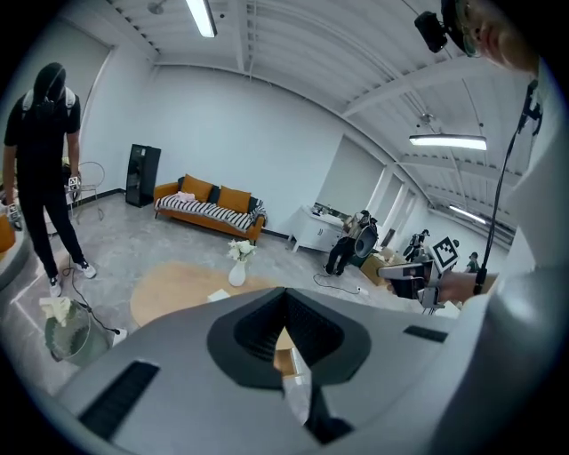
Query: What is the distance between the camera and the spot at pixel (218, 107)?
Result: Around 1.72 meters.
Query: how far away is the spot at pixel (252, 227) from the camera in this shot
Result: Around 1.96 meters.
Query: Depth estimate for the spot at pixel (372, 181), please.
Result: Around 2.95 meters.
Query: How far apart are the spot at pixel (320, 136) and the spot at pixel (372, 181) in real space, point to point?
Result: Around 1.78 meters.
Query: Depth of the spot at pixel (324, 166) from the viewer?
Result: Around 2.48 meters.
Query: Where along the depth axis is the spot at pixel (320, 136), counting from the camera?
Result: Around 2.25 meters.
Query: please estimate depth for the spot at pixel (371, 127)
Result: Around 2.16 meters.
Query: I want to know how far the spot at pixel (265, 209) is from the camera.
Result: Around 2.56 meters.
